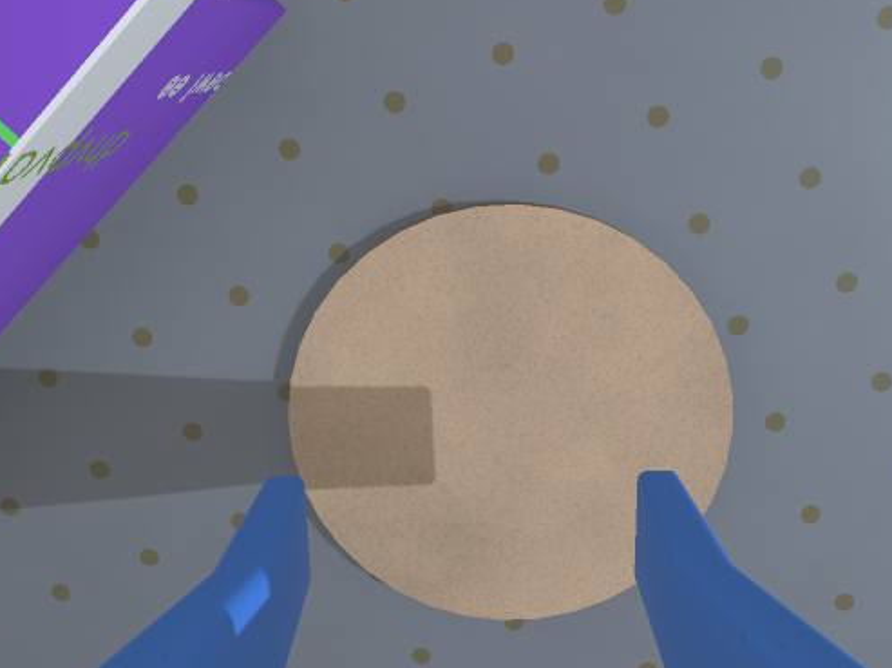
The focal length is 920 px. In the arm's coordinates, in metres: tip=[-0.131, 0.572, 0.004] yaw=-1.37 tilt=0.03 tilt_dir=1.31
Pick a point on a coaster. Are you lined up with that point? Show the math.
Coaster: at (505, 406)
Spot straight below the gripper: (475, 434)
Offset right in the image ≈ 0.006 m
Offset up in the image ≈ 0.007 m
Image right, in the arm's axes = (cos(yaw), sin(yaw)) = (cos(-1.37), sin(-1.37)) = (0.199, -0.980)
Image up, in the arm's axes = (-sin(yaw), cos(yaw)) = (0.980, 0.199)
Move = offset right × image right + offset up × image up = 0.006 × (0.199, -0.980) + 0.007 × (0.980, 0.199) = (0.008, -0.004) m
Goal = tip + move = (-0.131, 0.572) + (0.008, -0.004) = (-0.123, 0.568) m
Distance to move = √(0.008² + (-0.004)²) = 0.009 m
Lined up (within 0.02 m)? 0.009 < 0.02, so yes
